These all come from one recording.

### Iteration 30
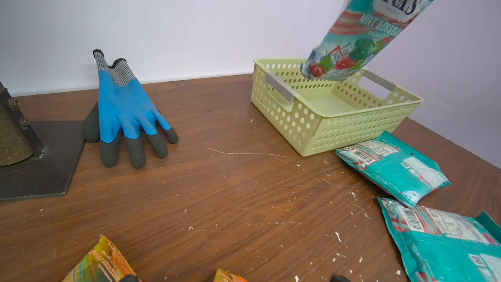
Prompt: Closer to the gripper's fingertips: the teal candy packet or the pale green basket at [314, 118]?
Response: the pale green basket

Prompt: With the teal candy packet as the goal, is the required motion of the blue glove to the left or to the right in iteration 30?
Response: right

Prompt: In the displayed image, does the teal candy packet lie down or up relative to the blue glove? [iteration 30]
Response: down


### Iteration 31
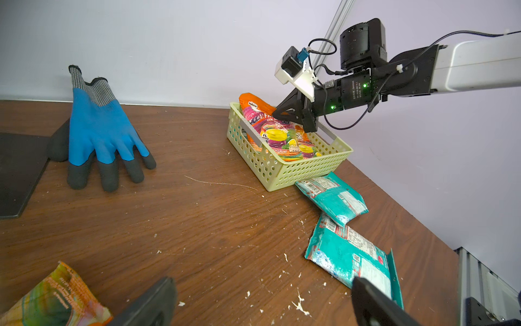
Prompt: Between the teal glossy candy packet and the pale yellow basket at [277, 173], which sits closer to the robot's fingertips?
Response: the pale yellow basket

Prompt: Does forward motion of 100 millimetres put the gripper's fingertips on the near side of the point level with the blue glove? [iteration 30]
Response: yes

